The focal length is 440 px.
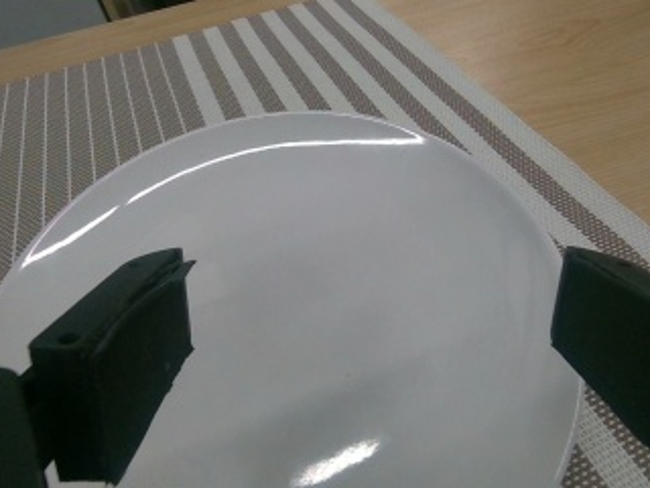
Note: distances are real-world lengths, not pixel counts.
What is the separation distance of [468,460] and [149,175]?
16.9cm

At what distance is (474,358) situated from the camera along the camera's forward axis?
0.142m

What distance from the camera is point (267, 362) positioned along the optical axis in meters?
0.149

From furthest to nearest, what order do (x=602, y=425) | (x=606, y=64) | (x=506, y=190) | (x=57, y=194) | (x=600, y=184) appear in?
1. (x=606, y=64)
2. (x=57, y=194)
3. (x=600, y=184)
4. (x=506, y=190)
5. (x=602, y=425)

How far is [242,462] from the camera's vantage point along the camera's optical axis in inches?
5.09

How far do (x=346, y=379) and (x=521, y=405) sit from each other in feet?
0.172

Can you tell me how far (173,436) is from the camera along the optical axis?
0.135 m

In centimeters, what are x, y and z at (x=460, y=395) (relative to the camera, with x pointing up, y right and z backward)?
(-4.7, 4.2, -13.6)

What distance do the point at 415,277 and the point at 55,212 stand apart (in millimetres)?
173

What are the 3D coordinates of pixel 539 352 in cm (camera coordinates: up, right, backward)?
(-3.3, 6.5, -13.4)

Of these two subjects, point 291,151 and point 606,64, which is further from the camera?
point 606,64

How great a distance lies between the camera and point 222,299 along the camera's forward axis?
166mm

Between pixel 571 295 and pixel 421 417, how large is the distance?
6.4 cm

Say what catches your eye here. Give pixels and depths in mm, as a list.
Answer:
- small plate (299, 306): 162 mm

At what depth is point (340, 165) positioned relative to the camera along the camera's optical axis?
0.203 m

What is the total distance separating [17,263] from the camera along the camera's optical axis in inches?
6.53

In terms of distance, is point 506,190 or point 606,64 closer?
point 506,190

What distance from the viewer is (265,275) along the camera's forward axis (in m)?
0.171
